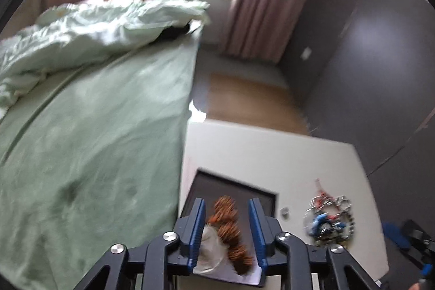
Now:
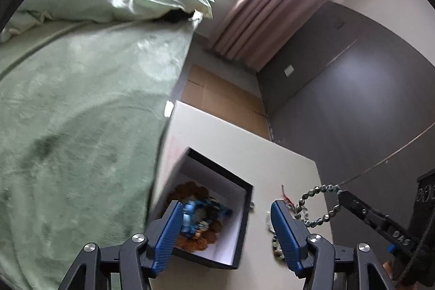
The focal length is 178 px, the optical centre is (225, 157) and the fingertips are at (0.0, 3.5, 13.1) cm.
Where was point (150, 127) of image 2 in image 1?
[166, 152]
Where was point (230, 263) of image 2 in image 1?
[258, 282]
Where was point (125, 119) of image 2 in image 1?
[139, 150]
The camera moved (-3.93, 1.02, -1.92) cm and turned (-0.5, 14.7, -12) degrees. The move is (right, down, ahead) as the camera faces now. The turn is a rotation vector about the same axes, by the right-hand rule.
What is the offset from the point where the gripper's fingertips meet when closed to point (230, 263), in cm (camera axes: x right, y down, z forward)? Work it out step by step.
Match in image 1: (258, 282)
Lens distortion: large, but it has little effect on this depth
Corrected for the turn = (258, 282) rotated by (0.5, -14.7, 12) degrees = (186, 280)
Shift in x = 186 − 230 = -44 px
Pixels from centre = 186 − 225 = -39 px
Depth = (focal length × move right − pixels from centre × move ahead) / shift = (178 × (-3.93) − (-39) × (-1.92)) / (-44) = (-699.54 − 74.88) / (-44) = -774.42 / (-44) = 17.6 cm
Right of the camera ≈ 0.6 cm
Down from the camera ≈ 12.1 cm
From the fingertips = (right, down, depth) − fingertips = (0.6, 12.1, 17.6) − (0.0, 3.5, 13.1) = (0.6, 8.6, 4.5) cm
Between the fingers? no
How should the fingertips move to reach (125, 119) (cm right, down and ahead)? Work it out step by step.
Match in image 1: (139, 150)
Lens distortion: too large to triangulate
Estimated depth ≈ 23.3 cm
Right of the camera ≈ -15.1 cm
Down from the camera ≈ -5.7 cm
From the fingertips = (right, down, depth) − fingertips = (-15.1, -5.7, 23.3) − (0.0, 3.5, 13.1) = (-15.1, -9.2, 10.2) cm
Between the fingers? no
